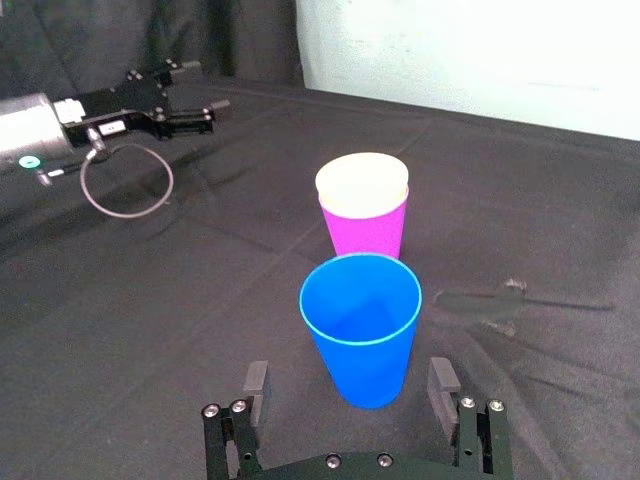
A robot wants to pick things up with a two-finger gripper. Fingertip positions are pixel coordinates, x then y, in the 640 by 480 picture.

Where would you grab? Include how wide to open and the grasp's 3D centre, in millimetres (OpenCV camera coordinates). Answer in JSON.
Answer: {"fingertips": [[289, 334], [438, 320]], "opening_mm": 84, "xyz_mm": [22, 46, 223]}

